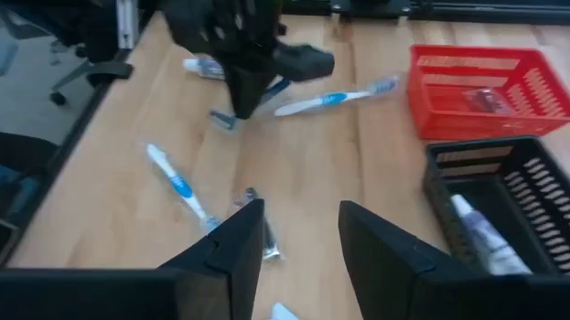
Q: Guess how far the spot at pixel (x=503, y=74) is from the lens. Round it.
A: 0.37 m
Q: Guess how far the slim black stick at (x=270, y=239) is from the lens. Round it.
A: 0.28 m
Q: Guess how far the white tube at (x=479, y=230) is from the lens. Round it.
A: 0.26 m
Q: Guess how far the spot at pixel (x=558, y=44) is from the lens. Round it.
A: 0.45 m
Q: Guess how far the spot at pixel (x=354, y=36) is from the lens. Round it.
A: 0.46 m
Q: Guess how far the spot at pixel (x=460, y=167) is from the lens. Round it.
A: 0.30 m
